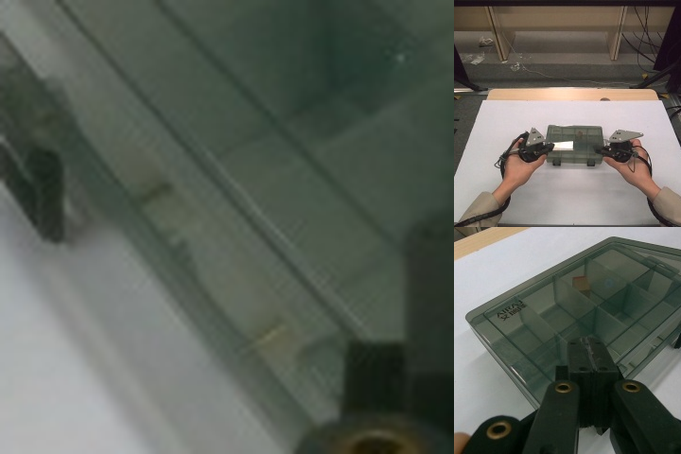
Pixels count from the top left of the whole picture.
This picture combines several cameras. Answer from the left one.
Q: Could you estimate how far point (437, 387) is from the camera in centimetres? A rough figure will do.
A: 8 centimetres
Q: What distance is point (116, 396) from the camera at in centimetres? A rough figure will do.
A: 21 centimetres
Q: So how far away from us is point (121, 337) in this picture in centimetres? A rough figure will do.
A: 21 centimetres
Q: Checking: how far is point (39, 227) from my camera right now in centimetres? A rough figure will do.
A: 22 centimetres
